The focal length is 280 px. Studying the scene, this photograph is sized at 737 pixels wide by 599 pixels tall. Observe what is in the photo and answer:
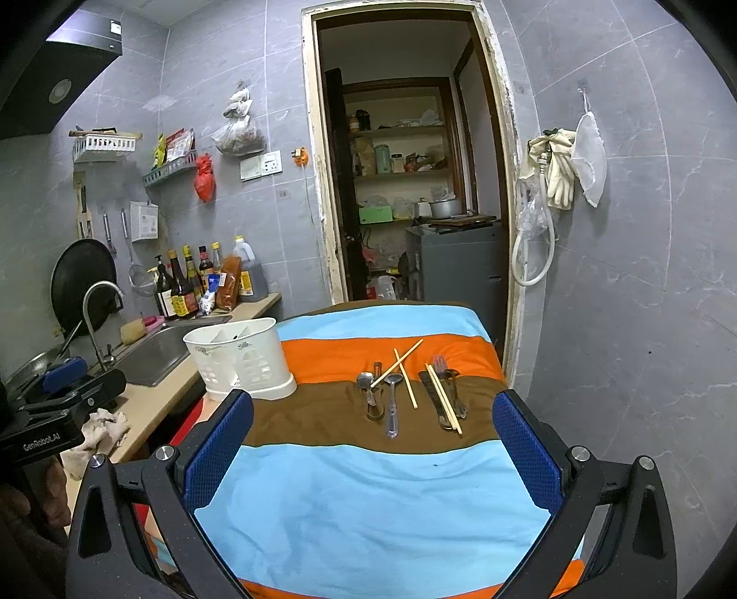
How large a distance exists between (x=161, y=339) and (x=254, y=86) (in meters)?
1.036

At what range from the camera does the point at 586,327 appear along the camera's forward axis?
0.708 metres

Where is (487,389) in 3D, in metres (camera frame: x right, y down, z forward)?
(0.184, 0.124, 0.409)

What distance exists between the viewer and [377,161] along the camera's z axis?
6.662ft

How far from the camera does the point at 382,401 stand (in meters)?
0.417

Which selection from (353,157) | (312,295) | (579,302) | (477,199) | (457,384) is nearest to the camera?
(457,384)

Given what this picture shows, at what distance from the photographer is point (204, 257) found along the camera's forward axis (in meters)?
0.997

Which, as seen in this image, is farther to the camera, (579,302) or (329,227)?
(329,227)

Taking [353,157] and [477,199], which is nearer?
[477,199]

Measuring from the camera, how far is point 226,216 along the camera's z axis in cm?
98.2

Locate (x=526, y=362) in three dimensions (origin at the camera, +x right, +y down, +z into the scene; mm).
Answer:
(700, 232, 1122)

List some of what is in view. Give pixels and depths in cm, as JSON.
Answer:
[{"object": "striped cloth", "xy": [369, 507], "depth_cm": 24.3}, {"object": "fork", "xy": [441, 366], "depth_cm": 49.3}]

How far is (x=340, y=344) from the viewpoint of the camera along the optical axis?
59.7 centimetres

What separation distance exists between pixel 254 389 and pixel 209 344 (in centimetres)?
10.9

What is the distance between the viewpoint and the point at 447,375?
46.6cm

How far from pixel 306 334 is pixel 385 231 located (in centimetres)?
172.2

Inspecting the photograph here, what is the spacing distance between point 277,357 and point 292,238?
2.218 ft

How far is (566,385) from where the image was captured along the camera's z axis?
829 mm
